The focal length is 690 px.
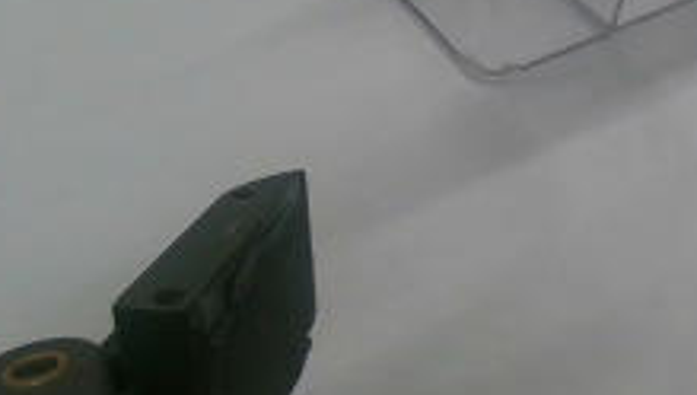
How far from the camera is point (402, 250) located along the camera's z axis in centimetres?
14.2

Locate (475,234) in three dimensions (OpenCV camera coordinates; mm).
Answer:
(27, 8, 143)

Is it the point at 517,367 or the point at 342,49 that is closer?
the point at 517,367

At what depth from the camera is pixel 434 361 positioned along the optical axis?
0.126 m

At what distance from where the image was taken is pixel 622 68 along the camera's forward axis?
173mm

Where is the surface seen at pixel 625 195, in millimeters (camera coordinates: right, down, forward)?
(62, 0, 147)

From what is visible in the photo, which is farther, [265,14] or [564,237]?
[265,14]

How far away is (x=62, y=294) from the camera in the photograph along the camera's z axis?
5.51 inches

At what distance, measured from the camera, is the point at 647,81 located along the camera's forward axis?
6.67 inches

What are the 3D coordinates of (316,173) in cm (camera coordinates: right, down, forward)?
(-0.6, -0.5, 15.5)

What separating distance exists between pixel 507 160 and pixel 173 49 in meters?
0.088

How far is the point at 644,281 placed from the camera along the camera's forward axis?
13.4 centimetres

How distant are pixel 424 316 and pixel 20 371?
0.077 meters

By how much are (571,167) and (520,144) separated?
0.013 m

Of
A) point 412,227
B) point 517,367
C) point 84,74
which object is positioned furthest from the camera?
point 84,74

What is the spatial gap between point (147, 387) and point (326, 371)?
61mm

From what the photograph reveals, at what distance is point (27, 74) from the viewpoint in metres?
0.178

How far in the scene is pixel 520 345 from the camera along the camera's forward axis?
0.127 m

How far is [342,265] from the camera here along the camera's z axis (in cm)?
14.1

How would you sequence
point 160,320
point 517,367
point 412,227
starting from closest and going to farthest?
point 160,320
point 517,367
point 412,227

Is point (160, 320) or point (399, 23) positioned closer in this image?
point (160, 320)

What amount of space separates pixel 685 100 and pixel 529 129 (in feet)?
0.144

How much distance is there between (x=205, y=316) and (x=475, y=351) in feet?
0.233
